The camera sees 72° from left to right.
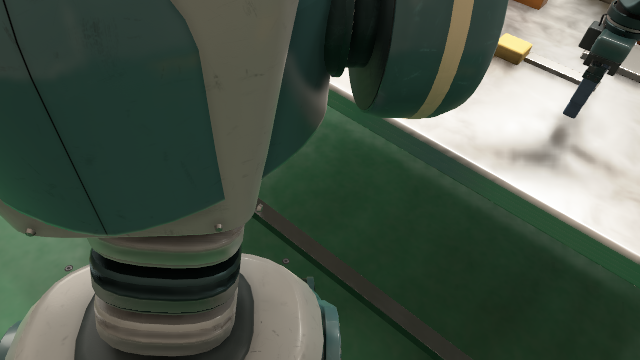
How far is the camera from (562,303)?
4.834 ft

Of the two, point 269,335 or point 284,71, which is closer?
point 284,71

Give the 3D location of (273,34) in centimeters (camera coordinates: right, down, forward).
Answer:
(-2.3, -7.3, 22.0)

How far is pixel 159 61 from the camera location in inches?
8.14

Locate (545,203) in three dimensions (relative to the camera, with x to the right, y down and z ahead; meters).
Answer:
(0.319, 0.033, 0.621)

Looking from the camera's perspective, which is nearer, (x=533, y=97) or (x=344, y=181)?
(x=533, y=97)

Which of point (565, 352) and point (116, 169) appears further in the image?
point (565, 352)

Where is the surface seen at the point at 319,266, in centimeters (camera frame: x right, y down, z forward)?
(-0.1, 25.0, 126.9)

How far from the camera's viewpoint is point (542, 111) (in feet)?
2.506

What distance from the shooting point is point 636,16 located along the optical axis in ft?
2.057

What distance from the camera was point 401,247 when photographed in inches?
62.04

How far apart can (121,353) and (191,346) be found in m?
0.069

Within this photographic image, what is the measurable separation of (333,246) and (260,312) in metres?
1.115

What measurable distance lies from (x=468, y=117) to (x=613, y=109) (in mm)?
279

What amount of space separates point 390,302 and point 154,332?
0.897 metres

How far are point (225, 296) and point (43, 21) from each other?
0.269 m

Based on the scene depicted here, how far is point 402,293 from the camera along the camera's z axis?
57.23 inches

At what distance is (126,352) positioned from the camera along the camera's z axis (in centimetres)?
40.6

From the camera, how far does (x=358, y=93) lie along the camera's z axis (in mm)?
364

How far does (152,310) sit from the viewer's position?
0.367 m

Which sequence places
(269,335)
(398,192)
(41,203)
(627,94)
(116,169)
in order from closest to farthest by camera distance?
(116,169), (41,203), (269,335), (627,94), (398,192)

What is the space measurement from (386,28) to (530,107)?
59.3cm

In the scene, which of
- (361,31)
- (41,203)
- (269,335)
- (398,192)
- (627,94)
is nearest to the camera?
(41,203)
